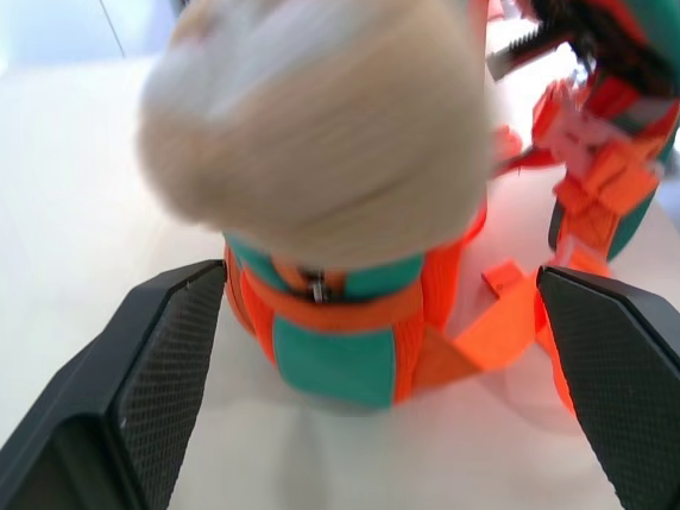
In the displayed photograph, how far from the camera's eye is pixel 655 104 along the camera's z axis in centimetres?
18.1

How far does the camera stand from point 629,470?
2.80 inches

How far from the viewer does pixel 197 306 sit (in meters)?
0.086

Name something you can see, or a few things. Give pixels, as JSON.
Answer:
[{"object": "toy", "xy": [314, 117]}]

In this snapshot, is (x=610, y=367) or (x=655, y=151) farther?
(x=655, y=151)

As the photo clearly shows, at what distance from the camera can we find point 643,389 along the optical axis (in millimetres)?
68

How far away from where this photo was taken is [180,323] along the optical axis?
76mm

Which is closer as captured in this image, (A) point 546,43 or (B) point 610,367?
(B) point 610,367

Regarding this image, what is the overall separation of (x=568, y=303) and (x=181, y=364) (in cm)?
7.4

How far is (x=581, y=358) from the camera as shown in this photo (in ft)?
0.283

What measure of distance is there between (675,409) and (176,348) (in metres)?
0.073

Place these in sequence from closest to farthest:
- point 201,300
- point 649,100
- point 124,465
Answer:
1. point 124,465
2. point 201,300
3. point 649,100

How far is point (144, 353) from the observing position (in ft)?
0.214

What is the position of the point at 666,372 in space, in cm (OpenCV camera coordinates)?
(4.5, 1.6, 6.3)

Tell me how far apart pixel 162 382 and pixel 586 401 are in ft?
0.239

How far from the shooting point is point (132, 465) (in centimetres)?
6.1

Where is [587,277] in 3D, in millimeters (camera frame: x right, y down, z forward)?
(47, 4, 88)
